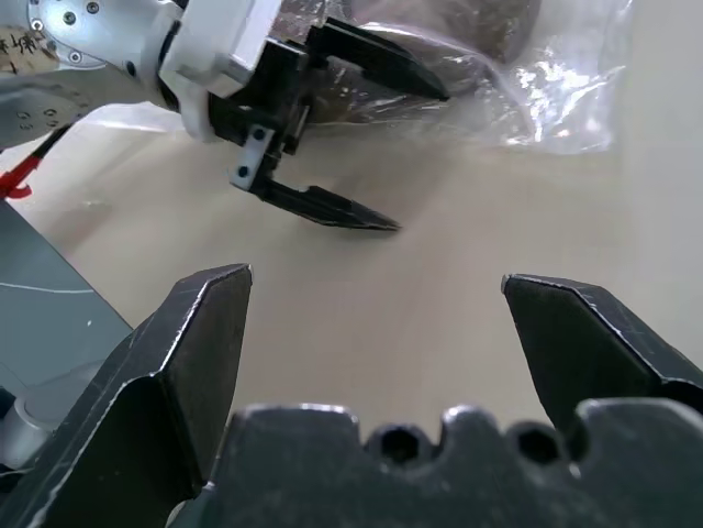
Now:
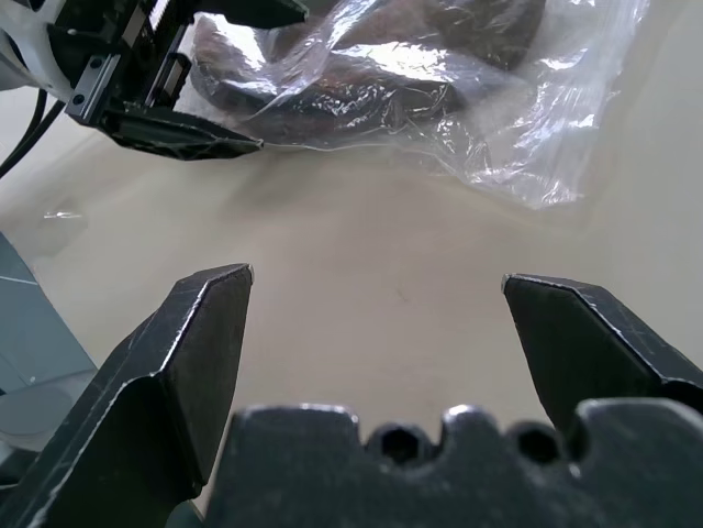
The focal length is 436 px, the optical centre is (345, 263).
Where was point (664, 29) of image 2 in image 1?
out of view
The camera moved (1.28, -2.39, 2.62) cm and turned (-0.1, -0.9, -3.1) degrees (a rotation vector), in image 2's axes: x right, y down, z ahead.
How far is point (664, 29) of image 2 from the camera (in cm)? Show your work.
Match in image 1: out of view, so can't triangulate
Depth ~ 18.5 cm
